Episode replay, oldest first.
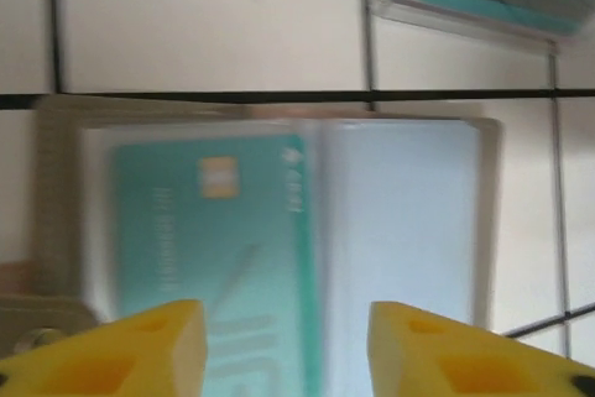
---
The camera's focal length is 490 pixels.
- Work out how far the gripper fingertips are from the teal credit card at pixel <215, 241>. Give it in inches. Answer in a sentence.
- The gap is 2 inches.
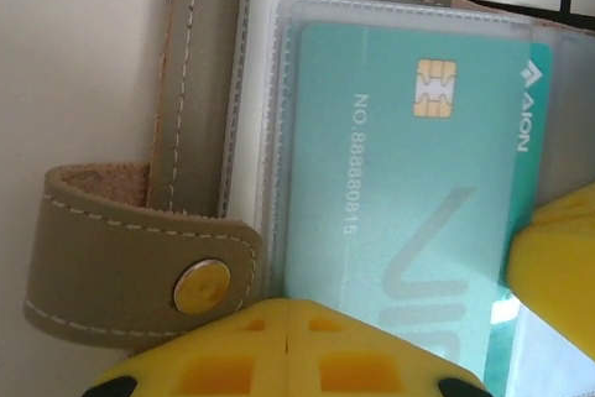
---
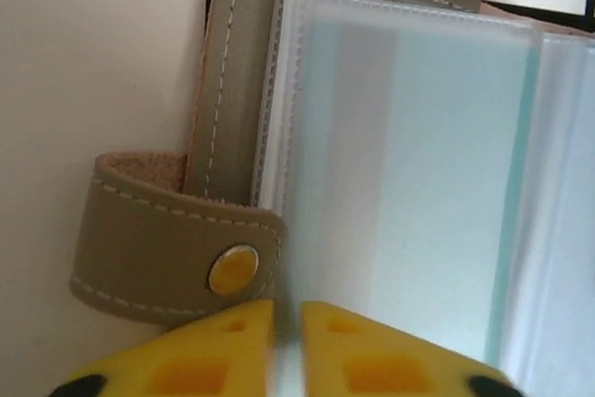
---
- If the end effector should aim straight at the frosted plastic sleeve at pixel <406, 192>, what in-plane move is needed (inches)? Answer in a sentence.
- You'd go 1 inch to the right and 1 inch up.
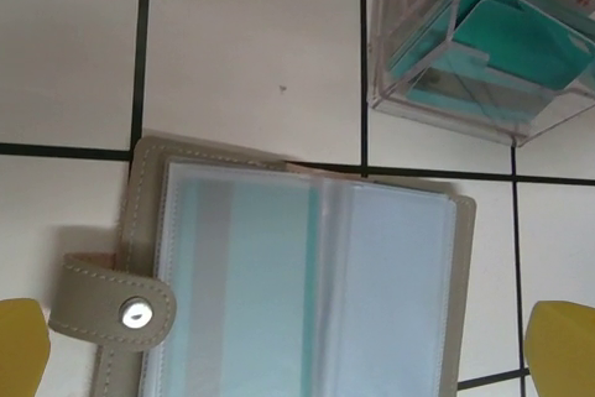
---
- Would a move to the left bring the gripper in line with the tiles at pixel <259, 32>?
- Yes
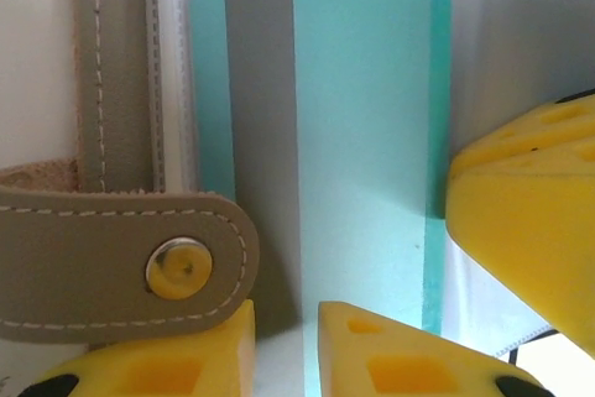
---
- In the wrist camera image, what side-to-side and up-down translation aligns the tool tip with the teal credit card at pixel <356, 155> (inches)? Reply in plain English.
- 1 inch to the right and 1 inch up in the gripper frame.
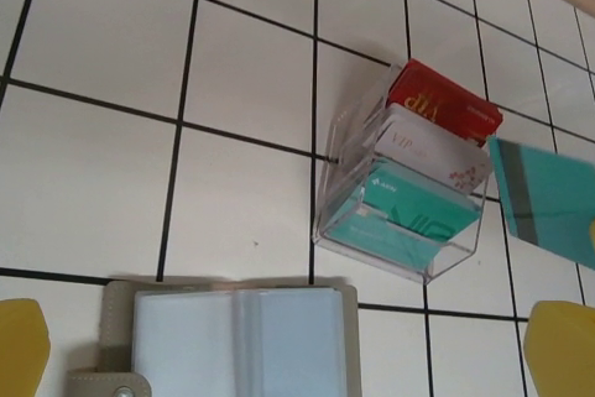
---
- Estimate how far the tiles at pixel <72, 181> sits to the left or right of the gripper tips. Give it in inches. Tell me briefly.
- Should be 5 inches to the left.
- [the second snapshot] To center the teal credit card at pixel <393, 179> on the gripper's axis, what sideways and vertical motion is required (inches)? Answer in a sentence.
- Shift it 1 inch to the right and 1 inch up.
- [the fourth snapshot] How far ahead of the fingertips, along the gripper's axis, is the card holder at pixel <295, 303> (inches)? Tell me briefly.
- Looks like 3 inches.
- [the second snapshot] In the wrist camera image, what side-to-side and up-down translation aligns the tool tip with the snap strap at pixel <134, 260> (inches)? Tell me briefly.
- Just 1 inch to the left and 1 inch up.
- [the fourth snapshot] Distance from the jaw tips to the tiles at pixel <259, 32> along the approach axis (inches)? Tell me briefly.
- About 5 inches.
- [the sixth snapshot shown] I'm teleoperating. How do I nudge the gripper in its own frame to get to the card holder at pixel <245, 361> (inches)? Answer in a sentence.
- Travel 1 inch to the left, 6 inches down and 5 inches forward.
